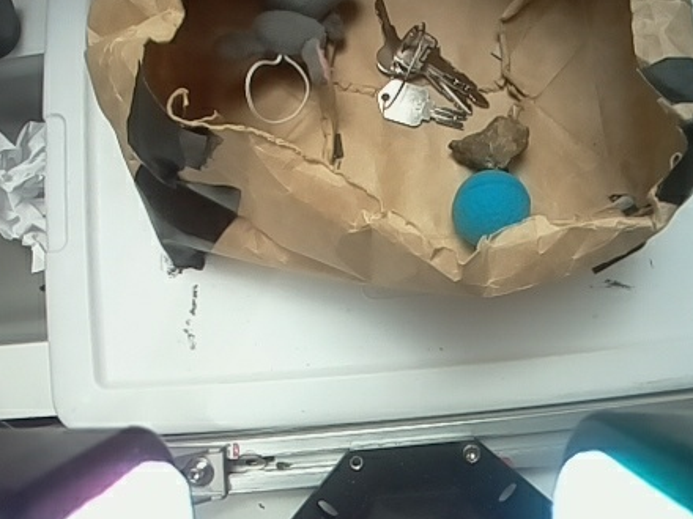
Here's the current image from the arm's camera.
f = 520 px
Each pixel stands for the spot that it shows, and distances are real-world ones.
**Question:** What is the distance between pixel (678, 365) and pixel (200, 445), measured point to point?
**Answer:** 27.0 centimeters

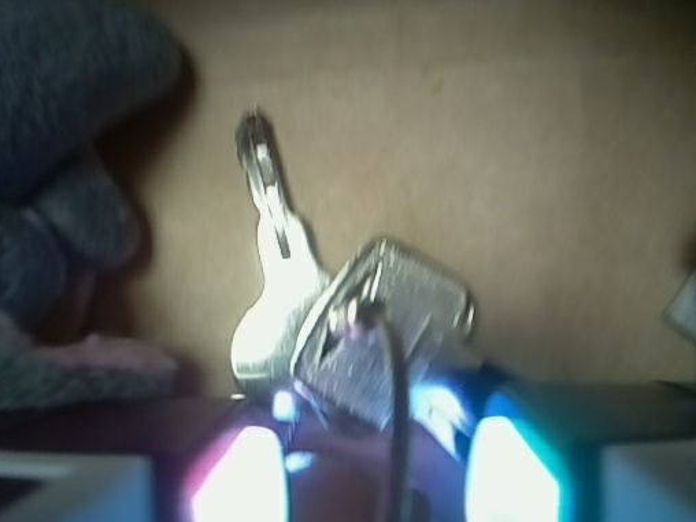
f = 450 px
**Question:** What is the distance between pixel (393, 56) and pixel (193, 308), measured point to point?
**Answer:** 5.3 centimeters

